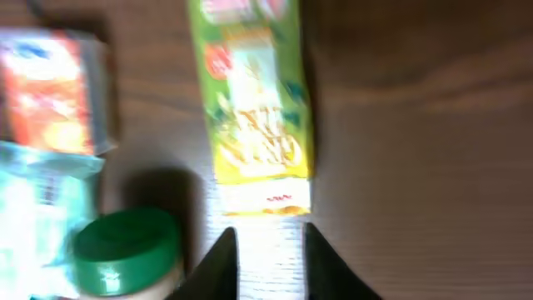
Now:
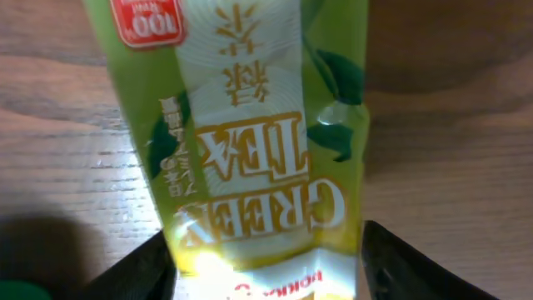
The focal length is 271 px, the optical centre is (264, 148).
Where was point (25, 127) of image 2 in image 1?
[175, 118]
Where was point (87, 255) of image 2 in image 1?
[194, 195]
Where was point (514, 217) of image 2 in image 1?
[477, 180]
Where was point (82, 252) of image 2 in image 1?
[191, 192]
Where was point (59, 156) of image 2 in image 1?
[188, 133]
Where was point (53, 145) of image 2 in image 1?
[186, 127]
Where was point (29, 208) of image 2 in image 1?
[169, 163]
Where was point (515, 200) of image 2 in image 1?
[474, 165]
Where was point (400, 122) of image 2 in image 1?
[376, 111]
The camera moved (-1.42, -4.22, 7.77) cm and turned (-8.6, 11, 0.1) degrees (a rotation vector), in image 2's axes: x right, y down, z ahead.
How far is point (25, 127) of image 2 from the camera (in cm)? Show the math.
Same point in image 1: (175, 118)
Lens distortion: small
With the camera's turn undone = (175, 118) rotated by (8.6, -11, -0.1) degrees = (109, 71)
Disparity in x = 109 − 25 = 84 px
Pixels from centre = 109 − 264 = -155 px
Depth = (focal length × move right − pixels from centre × move ahead) / disparity = (271 × (-1.42) − (-155) × 7.77) / 84 = (-384.82 − (-1204.35)) / 84 = 819.53 / 84 = 9.8 cm
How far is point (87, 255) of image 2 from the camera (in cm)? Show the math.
Same point in image 1: (194, 195)
Lens distortion: small
With the camera's turn undone = (194, 195) rotated by (8.6, -11, -0.1) degrees = (136, 156)
Disparity in y = 156 − 255 = -99 px
Pixels from centre = 156 − 148 = 8 px
Depth = (focal length × move down − pixels from centre × move ahead) / disparity = (271 × (-4.22) − 8 × 7.77) / (-99) = (-1143.62 − 62.16) / (-99) = -1205.78 / (-99) = 12.2 cm
